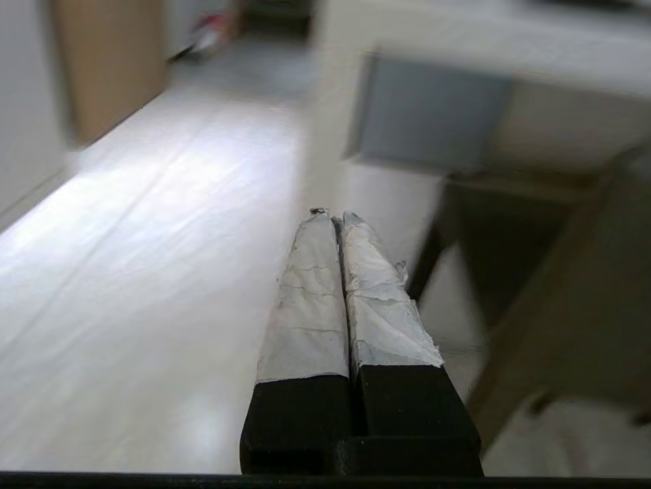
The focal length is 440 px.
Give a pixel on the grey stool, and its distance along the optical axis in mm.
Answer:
(620, 291), 376 mm

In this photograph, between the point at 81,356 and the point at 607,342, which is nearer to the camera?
the point at 607,342

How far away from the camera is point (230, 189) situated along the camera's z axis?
1.80 metres

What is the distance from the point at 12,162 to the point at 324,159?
1.39 m

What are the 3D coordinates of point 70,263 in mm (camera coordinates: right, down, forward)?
(-785, 58, 1301)

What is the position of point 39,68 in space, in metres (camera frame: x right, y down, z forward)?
(-0.950, -0.585, 1.404)

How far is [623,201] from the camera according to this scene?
329 millimetres

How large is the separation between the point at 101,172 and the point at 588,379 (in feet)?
6.11

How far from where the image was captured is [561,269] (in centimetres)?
37.7

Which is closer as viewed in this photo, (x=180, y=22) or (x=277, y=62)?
(x=180, y=22)

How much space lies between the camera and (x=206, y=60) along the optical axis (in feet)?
11.57

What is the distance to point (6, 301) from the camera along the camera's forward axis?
1133 mm

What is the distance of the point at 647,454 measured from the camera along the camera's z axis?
105.7 centimetres

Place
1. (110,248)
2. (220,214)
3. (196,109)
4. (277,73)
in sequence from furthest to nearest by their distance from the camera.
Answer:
(277,73)
(196,109)
(220,214)
(110,248)

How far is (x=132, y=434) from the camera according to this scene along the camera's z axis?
89.7cm

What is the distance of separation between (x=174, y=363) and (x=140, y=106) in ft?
5.76

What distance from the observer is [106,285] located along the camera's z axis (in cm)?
124.1

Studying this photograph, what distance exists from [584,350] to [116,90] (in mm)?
2214
